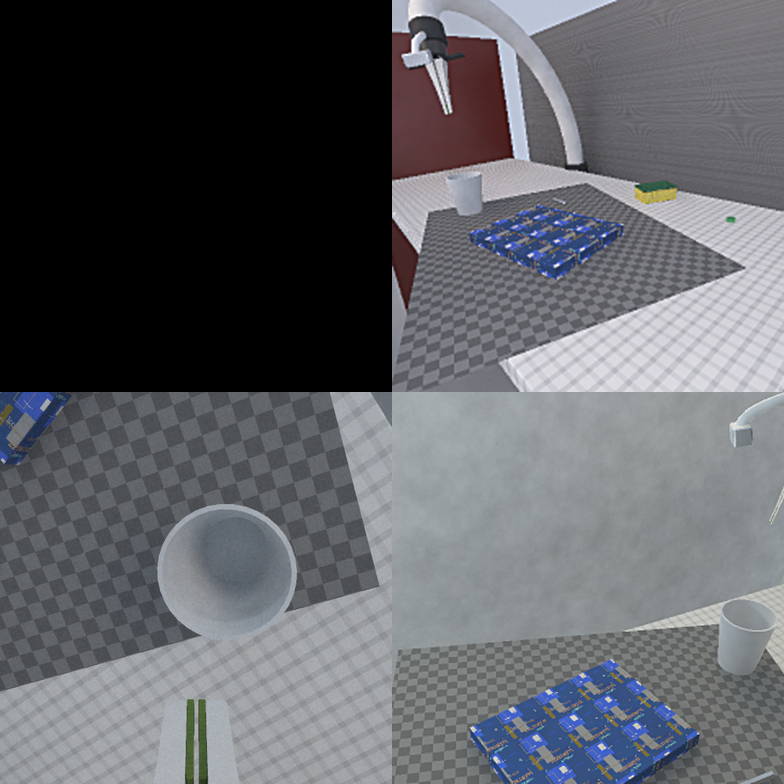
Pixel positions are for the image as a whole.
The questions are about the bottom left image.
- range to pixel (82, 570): 36 centimeters
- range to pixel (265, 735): 38 centimeters
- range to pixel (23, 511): 36 centimeters
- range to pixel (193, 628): 26 centimeters
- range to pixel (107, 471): 34 centimeters
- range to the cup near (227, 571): 34 centimeters
